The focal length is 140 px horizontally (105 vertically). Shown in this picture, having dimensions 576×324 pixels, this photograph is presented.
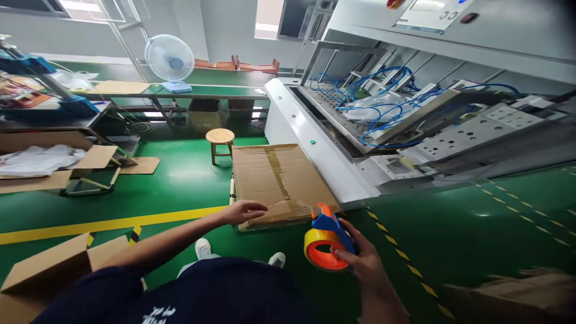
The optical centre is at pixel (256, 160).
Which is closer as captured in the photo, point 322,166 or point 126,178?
point 322,166

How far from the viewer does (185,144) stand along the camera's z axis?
2.05 m

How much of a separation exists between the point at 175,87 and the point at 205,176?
130.8 centimetres

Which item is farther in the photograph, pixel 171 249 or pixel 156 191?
pixel 156 191

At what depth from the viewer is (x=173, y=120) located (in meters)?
2.22

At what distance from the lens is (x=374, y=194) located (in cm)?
61.1

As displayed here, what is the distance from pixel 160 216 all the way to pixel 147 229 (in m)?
0.21

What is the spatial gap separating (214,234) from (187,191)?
28.10 inches

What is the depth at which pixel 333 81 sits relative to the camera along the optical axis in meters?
1.34

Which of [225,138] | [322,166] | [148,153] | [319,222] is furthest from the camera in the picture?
[148,153]

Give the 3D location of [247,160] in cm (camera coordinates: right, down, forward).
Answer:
(-4.0, -0.1, 64.8)

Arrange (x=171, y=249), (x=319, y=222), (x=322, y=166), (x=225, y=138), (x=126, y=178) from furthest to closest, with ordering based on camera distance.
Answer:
1. (x=126, y=178)
2. (x=225, y=138)
3. (x=322, y=166)
4. (x=171, y=249)
5. (x=319, y=222)

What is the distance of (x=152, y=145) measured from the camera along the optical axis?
2.01 meters

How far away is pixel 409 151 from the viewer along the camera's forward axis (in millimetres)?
546

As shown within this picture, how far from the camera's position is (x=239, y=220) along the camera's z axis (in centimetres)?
36.6

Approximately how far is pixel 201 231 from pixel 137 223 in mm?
1381

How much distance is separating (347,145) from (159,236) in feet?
4.35

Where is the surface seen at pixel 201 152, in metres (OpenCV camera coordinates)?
(-0.769, -0.155, 1.999)

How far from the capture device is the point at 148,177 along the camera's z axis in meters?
1.75

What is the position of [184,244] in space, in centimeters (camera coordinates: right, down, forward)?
(-16.8, 26.2, 33.3)

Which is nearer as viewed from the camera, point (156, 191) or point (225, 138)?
point (225, 138)

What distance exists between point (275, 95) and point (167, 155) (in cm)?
167.7

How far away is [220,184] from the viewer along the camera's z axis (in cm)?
177.6
